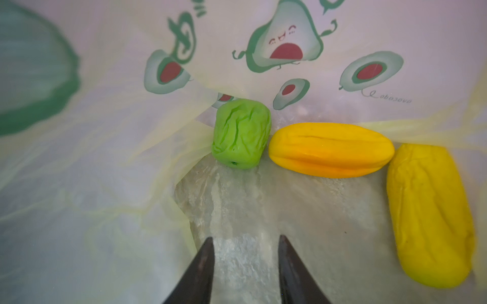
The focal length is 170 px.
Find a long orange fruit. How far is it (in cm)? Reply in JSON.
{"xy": [330, 150], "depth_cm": 17.3}
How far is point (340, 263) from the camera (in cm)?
16.5
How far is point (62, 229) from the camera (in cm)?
22.2
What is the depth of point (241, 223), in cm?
19.4
